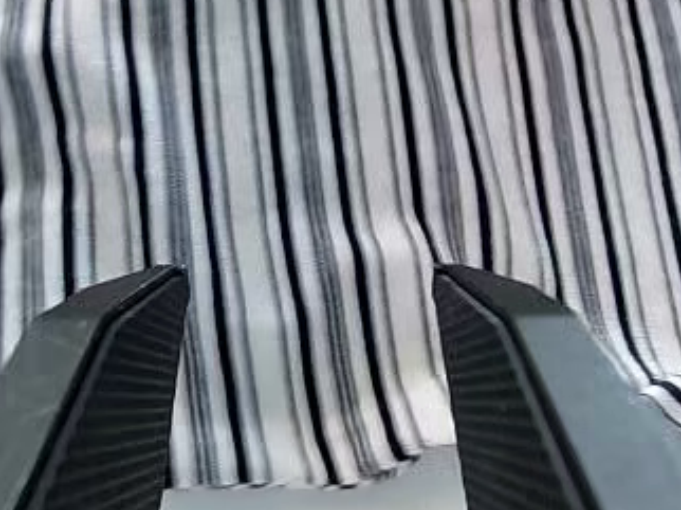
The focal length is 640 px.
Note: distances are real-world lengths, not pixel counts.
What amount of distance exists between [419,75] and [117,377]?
0.128 m

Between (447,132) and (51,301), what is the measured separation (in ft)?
0.357

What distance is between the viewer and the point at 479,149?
0.568 feet

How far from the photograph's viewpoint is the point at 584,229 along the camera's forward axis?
175mm

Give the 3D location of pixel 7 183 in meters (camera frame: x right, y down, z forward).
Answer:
(-0.081, -0.018, 0.154)

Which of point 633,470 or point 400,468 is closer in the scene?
point 633,470

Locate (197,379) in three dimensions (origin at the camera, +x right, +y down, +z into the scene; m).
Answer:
(-0.034, 0.030, 0.153)

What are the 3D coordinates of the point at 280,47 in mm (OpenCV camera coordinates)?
(-16, -55, 168)

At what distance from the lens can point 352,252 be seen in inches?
6.34

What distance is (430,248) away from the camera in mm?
166

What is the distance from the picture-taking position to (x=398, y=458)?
0.156 m

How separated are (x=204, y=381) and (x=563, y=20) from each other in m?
0.140

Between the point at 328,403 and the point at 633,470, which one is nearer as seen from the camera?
the point at 633,470

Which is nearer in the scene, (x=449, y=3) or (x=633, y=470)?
(x=633, y=470)

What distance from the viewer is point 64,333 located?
7.1cm

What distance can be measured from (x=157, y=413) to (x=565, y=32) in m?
0.156

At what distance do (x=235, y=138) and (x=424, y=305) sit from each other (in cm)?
6.4

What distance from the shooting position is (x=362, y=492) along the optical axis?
15.6 centimetres

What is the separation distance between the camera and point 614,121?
0.181 m

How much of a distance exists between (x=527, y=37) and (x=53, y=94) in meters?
0.128

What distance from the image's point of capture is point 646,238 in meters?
0.177
